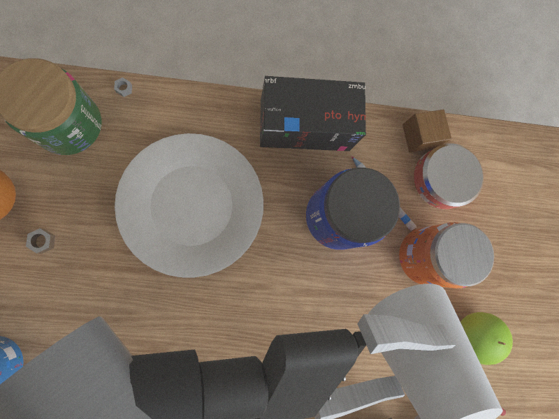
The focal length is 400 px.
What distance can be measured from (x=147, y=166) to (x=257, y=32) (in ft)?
2.842

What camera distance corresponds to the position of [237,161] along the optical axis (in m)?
0.510

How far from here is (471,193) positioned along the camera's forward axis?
520 mm

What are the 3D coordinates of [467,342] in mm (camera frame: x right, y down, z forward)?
(163, 115, 346)

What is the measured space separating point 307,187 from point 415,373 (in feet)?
0.884

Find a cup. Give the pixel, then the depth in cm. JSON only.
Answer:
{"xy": [441, 370], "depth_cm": 32.3}

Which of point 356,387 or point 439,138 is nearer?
point 356,387

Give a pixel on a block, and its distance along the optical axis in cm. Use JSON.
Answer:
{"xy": [426, 130], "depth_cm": 51.8}

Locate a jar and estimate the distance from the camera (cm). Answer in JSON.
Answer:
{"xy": [48, 107], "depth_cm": 41.4}

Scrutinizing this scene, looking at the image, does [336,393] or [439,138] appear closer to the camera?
[336,393]

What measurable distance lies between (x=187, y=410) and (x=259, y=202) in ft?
0.937

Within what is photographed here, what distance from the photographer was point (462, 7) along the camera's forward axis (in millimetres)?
1307

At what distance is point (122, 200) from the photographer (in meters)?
0.486

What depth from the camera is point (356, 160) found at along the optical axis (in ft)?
1.761

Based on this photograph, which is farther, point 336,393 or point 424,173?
point 424,173

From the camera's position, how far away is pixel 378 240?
1.447 feet

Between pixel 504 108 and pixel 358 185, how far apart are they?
43.16 inches

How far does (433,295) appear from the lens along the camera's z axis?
0.364 meters

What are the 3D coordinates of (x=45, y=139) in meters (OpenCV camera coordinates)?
(-0.254, -0.076, 0.434)

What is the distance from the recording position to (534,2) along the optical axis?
1.343m
